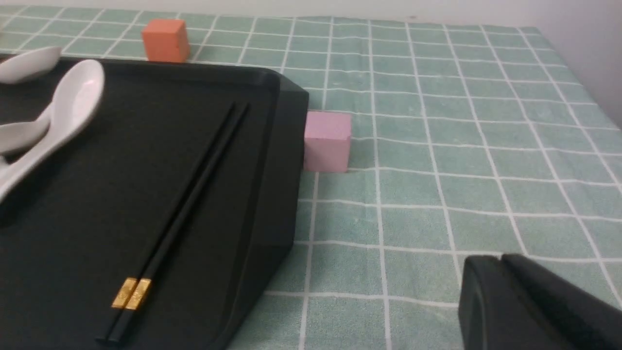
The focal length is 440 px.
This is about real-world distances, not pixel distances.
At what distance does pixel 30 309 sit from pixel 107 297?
41 millimetres

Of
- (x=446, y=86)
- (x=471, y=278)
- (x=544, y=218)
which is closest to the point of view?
(x=471, y=278)

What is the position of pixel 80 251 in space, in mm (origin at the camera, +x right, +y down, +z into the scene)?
(-146, 46, 281)

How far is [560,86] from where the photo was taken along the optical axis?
0.47 metres

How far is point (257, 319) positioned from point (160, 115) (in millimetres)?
223

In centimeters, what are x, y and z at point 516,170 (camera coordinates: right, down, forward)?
(16.7, -0.7, 35.9)

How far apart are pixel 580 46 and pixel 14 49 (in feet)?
2.29

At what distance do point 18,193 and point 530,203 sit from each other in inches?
14.70

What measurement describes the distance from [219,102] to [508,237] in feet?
0.89

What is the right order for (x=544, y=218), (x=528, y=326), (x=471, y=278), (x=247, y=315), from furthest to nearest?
(x=544, y=218)
(x=247, y=315)
(x=471, y=278)
(x=528, y=326)

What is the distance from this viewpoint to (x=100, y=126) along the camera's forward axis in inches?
14.85

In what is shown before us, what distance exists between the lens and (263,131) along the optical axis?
1.247 feet

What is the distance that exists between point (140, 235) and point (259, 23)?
35.8 centimetres

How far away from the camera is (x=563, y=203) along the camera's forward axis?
332 mm

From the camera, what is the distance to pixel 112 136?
0.37m

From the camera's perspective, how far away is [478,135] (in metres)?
0.40

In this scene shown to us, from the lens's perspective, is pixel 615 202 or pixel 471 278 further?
pixel 615 202

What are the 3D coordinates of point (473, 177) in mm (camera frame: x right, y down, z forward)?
(129, -1, 351)

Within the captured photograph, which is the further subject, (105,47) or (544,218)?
(105,47)

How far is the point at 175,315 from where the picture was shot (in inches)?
9.81

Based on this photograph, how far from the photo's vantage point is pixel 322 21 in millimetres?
571

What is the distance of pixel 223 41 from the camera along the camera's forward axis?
51.7 cm

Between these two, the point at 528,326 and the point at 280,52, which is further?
the point at 280,52
